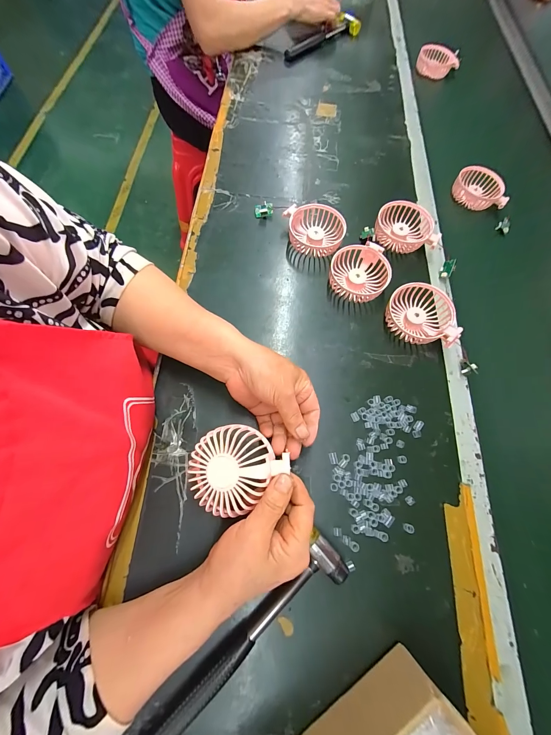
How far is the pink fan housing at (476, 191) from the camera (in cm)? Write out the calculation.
Edge pixels: (451, 188), (505, 188)
Real size ≈ 10.8 cm
Size in pixels = 505 - 451 = 54 px
Focal length ≈ 270 px
Distance = focal length × real size / size in pixels = 270 × 10.8 / 54 = 54.0 cm
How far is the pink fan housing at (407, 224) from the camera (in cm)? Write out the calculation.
Edge pixels: (374, 233), (440, 234)
Real size ≈ 11.2 cm
Size in pixels = √((440 - 374)² + (234 - 233)²) = 66 px
Distance = focal length × real size / size in pixels = 270 × 11.2 / 66 = 45.8 cm
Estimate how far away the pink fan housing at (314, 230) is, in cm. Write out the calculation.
Edge pixels: (288, 229), (346, 229)
Real size ≈ 9.6 cm
Size in pixels = 346 - 288 = 58 px
Distance = focal length × real size / size in pixels = 270 × 9.6 / 58 = 44.7 cm
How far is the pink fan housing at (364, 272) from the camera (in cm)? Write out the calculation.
Edge pixels: (328, 272), (391, 272)
Real size ≈ 9.8 cm
Size in pixels = 391 - 328 = 63 px
Distance = focal length × real size / size in pixels = 270 × 9.8 / 63 = 42.0 cm
